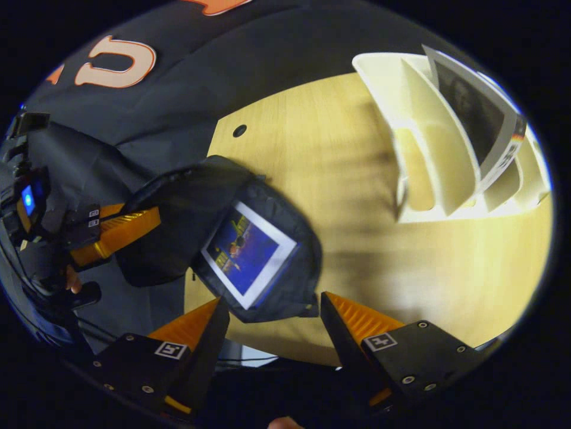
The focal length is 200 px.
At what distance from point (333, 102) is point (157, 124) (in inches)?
25.74

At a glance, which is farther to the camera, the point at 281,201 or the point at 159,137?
the point at 159,137

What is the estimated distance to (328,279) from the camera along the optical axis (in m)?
0.292

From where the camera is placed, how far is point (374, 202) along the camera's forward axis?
11.34 inches

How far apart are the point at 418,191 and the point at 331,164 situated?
0.172 meters

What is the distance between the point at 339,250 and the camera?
11.70 inches

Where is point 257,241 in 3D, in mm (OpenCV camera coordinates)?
(-47, 52, 324)

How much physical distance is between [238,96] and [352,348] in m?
0.683

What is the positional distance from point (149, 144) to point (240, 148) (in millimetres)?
525

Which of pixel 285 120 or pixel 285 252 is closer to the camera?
pixel 285 252

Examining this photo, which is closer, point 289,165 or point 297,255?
point 297,255

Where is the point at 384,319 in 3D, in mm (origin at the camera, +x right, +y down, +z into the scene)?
(62, 70, 87)

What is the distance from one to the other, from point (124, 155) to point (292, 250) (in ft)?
2.957

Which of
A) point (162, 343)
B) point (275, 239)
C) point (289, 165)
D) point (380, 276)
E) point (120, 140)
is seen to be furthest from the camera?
point (120, 140)

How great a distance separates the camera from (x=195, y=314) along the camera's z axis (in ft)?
0.330

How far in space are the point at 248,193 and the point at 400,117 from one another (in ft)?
1.130

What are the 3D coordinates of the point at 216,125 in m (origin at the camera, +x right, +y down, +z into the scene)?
(-0.268, -0.411, 0.655)

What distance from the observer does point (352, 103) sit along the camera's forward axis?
1.165 ft

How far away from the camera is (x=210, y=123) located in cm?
63.2

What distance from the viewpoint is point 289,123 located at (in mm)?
430

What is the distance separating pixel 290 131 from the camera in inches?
16.55

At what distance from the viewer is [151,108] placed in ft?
1.456

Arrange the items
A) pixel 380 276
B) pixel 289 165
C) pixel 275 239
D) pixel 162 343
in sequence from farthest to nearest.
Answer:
pixel 289 165, pixel 275 239, pixel 380 276, pixel 162 343
